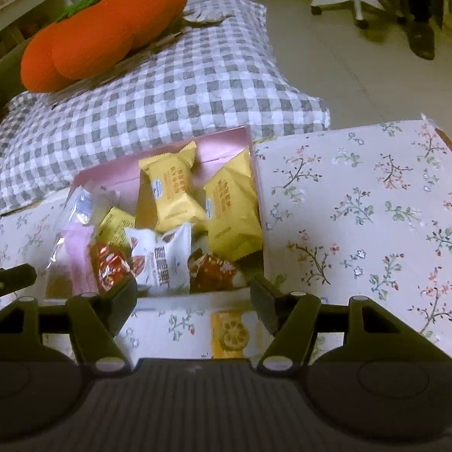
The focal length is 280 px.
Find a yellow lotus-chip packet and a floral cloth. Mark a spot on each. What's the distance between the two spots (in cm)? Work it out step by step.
Yellow lotus-chip packet: at (232, 208), depth ≈ 25.3 cm
Floral cloth: at (377, 211), depth ≈ 25.6 cm
Offset across the image ≈ 16.0 cm
Depth offset = 25.6 − 25.3 = 0.3 cm
Straight-line distance = √(offset across the image² + depth offset²) = √(16.0² + 0.3²) = 16.0 cm
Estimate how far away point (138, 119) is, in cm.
37.8
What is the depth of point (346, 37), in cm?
100.8
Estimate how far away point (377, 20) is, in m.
1.031
